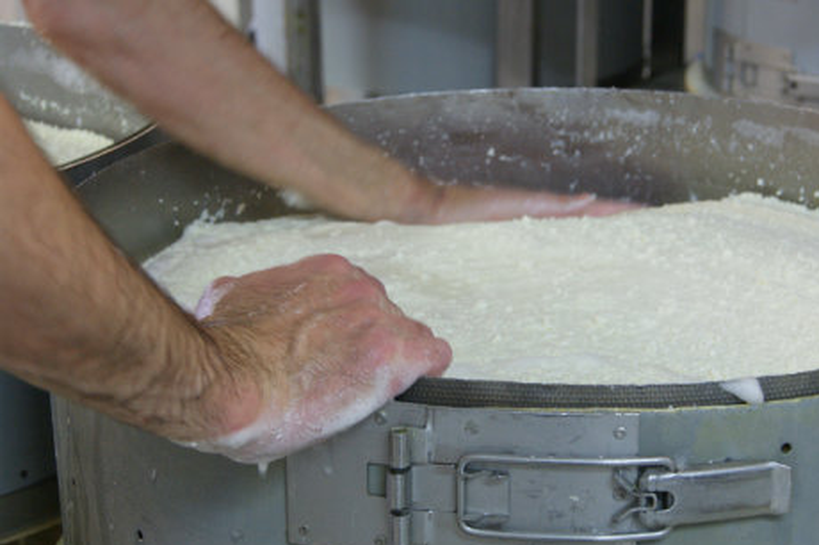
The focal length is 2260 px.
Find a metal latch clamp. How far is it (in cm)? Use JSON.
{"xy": [648, 490], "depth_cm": 91.7}
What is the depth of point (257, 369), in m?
0.94
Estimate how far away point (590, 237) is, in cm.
126.1
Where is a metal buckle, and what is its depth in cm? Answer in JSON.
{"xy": [551, 462], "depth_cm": 91.5}
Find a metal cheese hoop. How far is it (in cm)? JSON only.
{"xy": [659, 175], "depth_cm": 138.5}
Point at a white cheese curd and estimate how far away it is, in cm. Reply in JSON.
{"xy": [629, 287], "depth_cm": 117.6}
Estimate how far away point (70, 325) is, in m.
0.88
